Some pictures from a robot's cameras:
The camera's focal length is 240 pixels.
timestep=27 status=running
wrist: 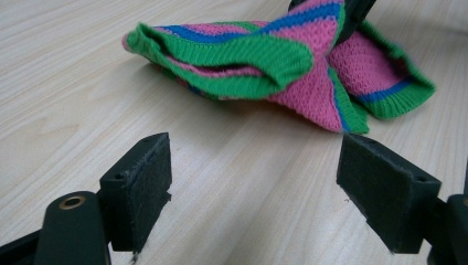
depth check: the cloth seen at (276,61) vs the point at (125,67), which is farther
The point at (125,67)
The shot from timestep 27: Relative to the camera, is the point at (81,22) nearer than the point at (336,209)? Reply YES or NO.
NO
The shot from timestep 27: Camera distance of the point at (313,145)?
Approximately 170 mm
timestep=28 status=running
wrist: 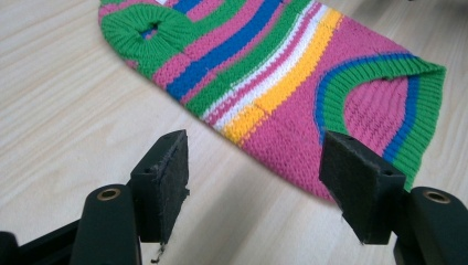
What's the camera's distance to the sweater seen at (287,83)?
Approximately 179 mm
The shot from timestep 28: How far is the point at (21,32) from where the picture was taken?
Approximately 180 mm
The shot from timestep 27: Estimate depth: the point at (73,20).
Approximately 223 mm
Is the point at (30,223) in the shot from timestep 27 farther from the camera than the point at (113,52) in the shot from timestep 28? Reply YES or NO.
NO
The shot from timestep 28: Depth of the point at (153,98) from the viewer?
Approximately 168 mm
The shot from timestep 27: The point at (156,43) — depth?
Approximately 169 mm
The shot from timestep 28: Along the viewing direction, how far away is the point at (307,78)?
Approximately 184 mm
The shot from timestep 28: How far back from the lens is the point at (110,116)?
Approximately 158 mm
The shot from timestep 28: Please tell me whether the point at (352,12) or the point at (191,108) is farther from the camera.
The point at (352,12)
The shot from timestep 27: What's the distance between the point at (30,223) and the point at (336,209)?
Approximately 174 mm
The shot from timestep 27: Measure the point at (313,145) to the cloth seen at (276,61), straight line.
Approximately 67 mm
